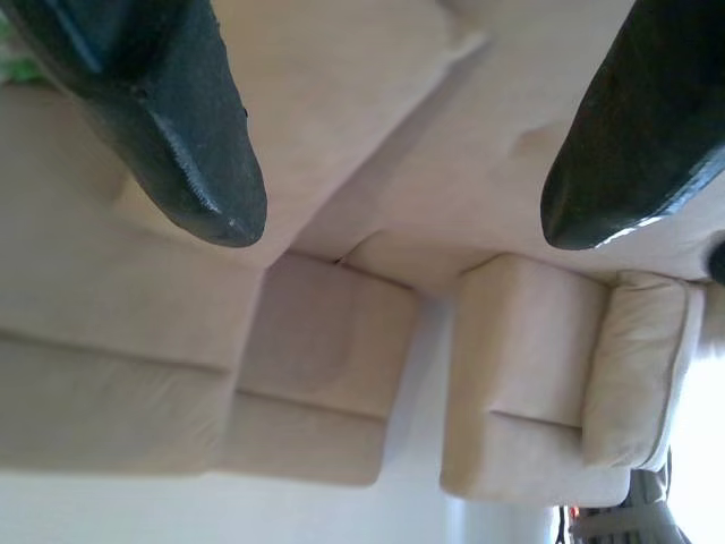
(1) the surface at (109,467) or the surface at (215,200) nearer to camera
A. the surface at (215,200) B. the surface at (109,467)
Solution: A. the surface at (215,200)
(2) Does the surface at (248,161) fall at a range of less than 160 mm from the camera?
A. Yes B. No
Solution: A. Yes
(3) Camera distance of the surface at (621,48)?
A. 71 mm B. 42 mm
Solution: A. 71 mm
(4) Is it more than 700 mm from the camera to the surface at (206,317)?
A. No B. Yes
Solution: B. Yes
(5) How far from the camera would you say the surface at (80,461) is?
A. 391 mm B. 838 mm
Solution: B. 838 mm
